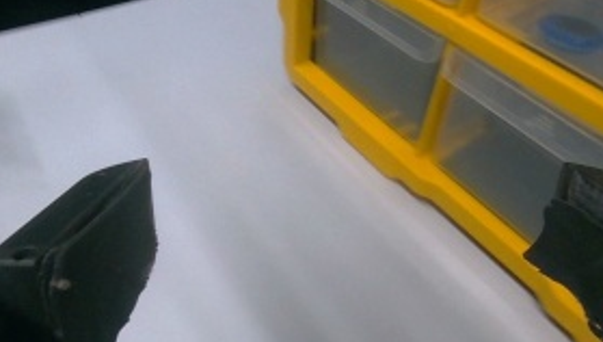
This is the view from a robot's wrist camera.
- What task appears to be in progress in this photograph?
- Possibly approaching a drawer unit; the task is unclear
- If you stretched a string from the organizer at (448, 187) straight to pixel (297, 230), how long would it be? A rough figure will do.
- 4 inches.
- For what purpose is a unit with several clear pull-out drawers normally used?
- Storing and sorting small items
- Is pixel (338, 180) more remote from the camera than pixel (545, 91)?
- Yes.
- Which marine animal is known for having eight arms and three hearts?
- The octopus
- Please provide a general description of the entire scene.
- A yellow-framed organizer with translucent drawers stands on a plain white surface, and a round blue item is visible in one of the upper drawers. Two dark gripper fingers extend into view from the left and right edges. The rest of the surface in view is largely empty.
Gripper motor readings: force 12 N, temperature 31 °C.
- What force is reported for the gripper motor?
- 12 N
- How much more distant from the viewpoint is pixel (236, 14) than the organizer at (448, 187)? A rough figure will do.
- 7 inches.
